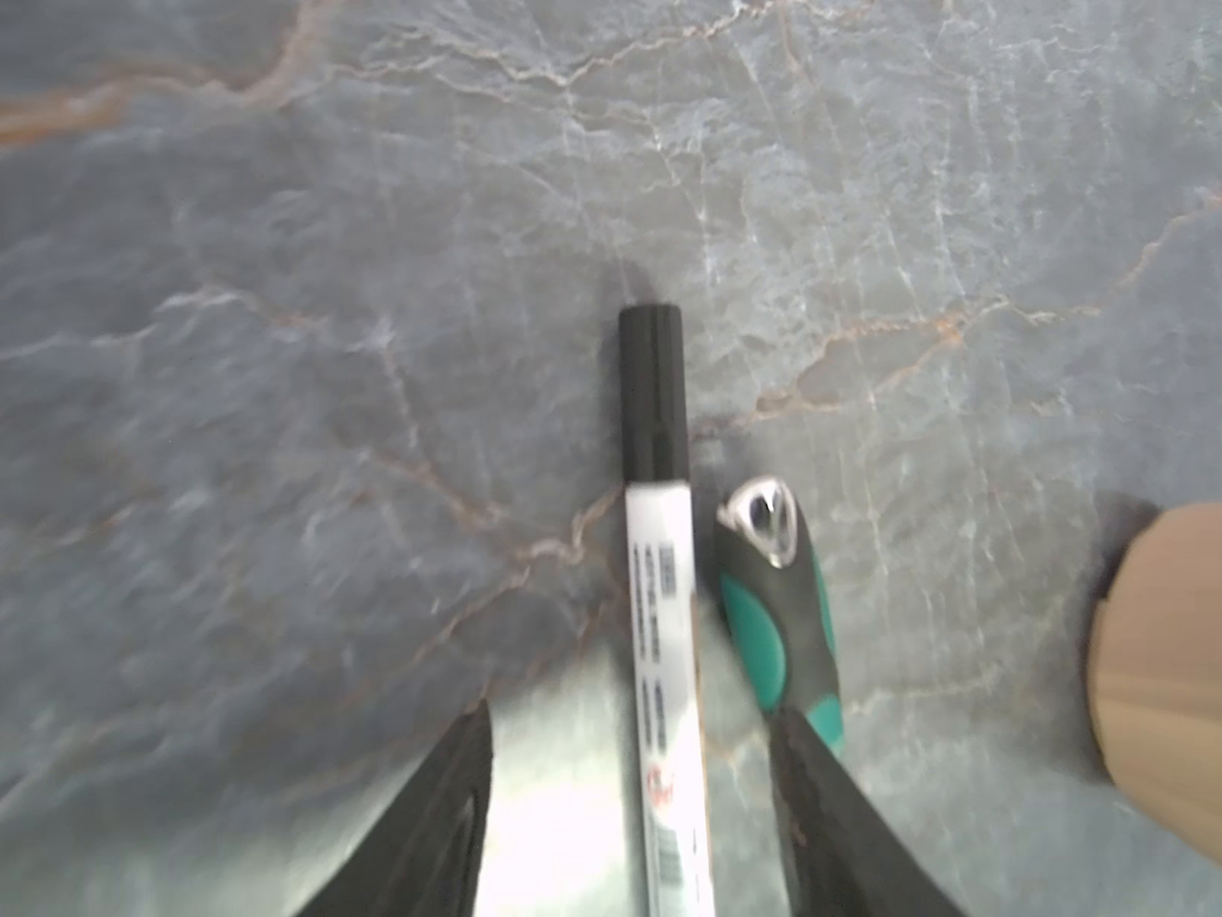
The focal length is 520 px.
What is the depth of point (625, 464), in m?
0.109
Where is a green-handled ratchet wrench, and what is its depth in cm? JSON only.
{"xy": [774, 594], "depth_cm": 10.7}
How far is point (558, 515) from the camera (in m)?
0.109
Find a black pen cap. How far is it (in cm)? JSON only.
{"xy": [651, 338], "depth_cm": 10.5}
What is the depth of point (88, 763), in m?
0.082
